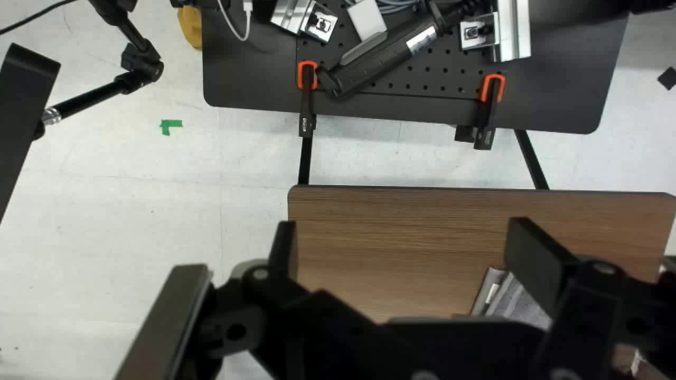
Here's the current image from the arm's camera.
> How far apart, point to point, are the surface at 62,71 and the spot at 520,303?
149.6 cm
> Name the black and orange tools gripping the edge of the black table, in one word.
Clamps
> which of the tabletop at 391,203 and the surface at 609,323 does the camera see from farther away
The tabletop at 391,203
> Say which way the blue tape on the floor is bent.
The tape on the floor is green, not blue.
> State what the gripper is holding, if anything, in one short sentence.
The gripper is open and isn't holding anything.
